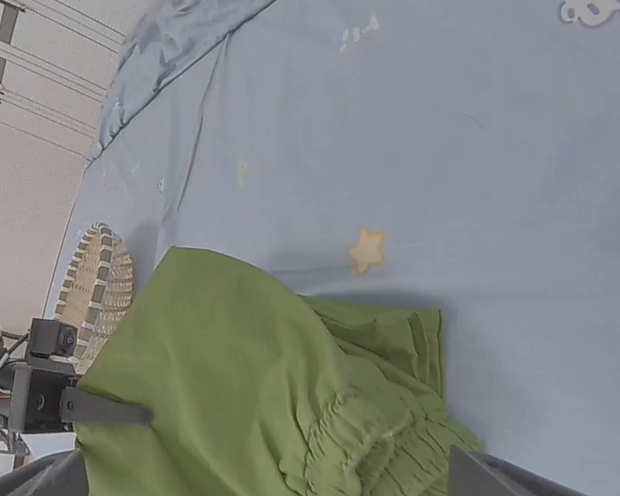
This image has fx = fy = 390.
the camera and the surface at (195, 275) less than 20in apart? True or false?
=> true
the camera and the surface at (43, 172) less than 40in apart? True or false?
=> false
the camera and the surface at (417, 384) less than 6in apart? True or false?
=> false
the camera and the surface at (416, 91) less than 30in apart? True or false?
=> true
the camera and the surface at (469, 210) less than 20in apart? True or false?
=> true
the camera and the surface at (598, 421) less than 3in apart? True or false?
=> false
